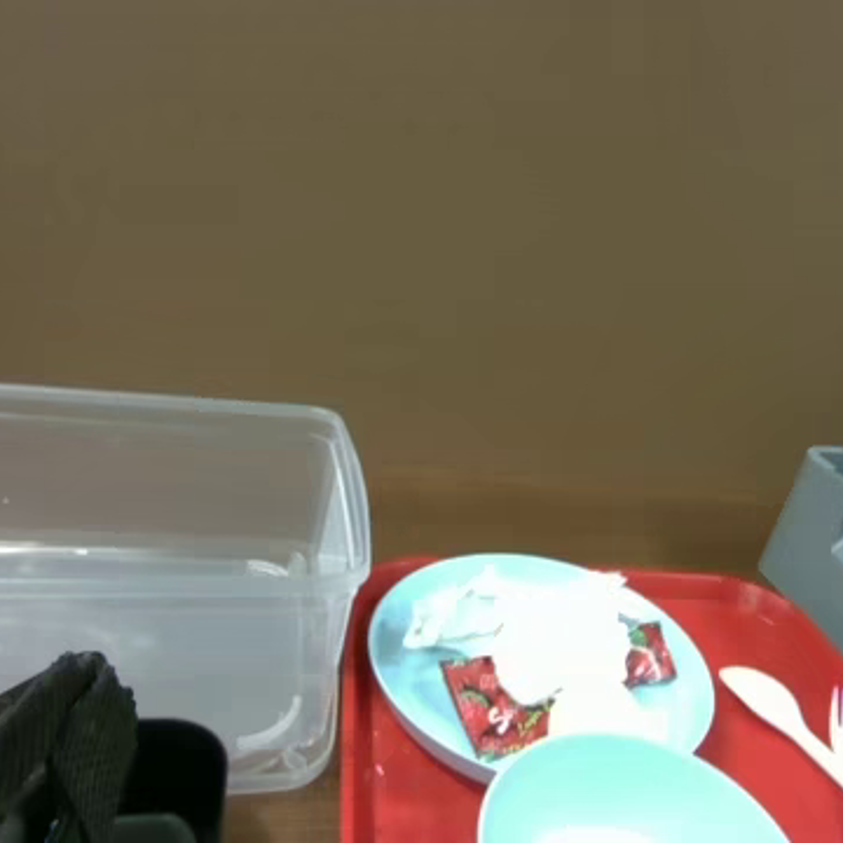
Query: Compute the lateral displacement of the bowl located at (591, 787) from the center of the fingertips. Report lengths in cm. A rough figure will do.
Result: Right: 4 cm.
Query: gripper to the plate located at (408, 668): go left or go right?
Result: Left.
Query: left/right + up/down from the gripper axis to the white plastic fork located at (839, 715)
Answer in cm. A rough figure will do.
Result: Right: 19 cm, down: 25 cm.
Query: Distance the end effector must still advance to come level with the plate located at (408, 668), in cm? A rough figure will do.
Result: Roughly 22 cm.
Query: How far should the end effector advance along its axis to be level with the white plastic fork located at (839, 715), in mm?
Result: Roughly 232 mm.
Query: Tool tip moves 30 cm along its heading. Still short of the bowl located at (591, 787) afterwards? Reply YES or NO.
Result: NO.
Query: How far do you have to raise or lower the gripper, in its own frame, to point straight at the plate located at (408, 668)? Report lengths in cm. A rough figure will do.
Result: Down: 21 cm.
